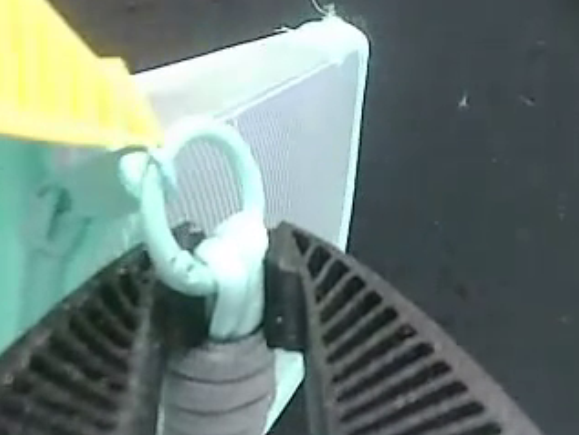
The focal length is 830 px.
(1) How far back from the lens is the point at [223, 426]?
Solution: Roughly 11.7 cm
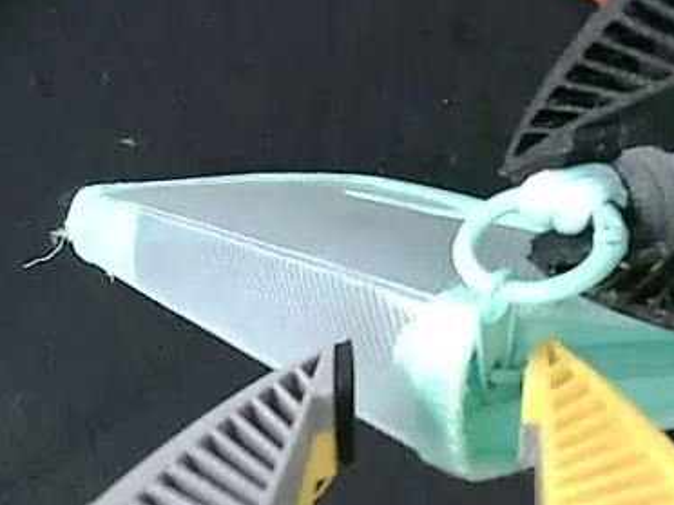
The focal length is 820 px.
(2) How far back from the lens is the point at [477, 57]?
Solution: Roughly 34.9 cm
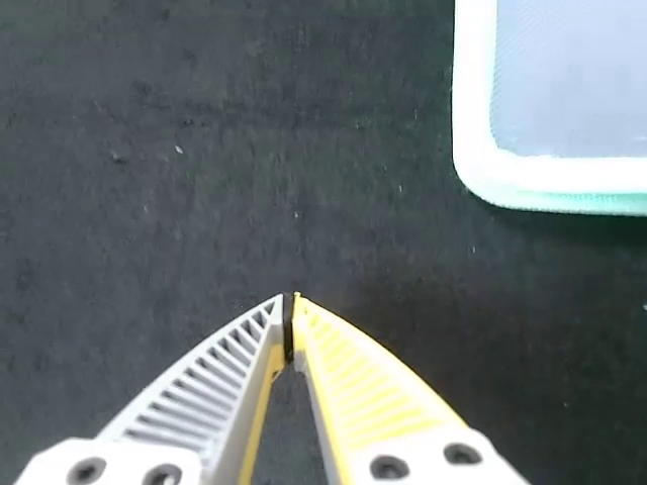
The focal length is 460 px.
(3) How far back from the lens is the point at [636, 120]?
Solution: Roughly 16.3 cm
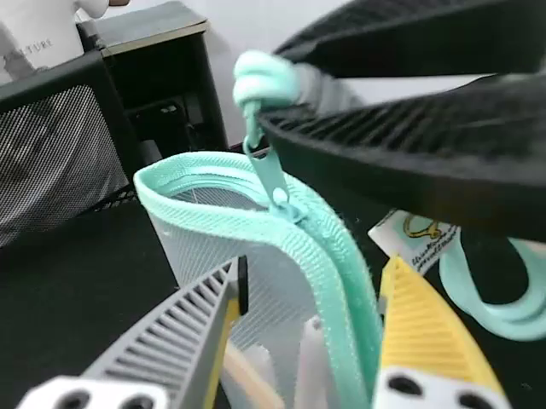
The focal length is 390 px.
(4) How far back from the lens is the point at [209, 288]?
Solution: Roughly 11.0 cm
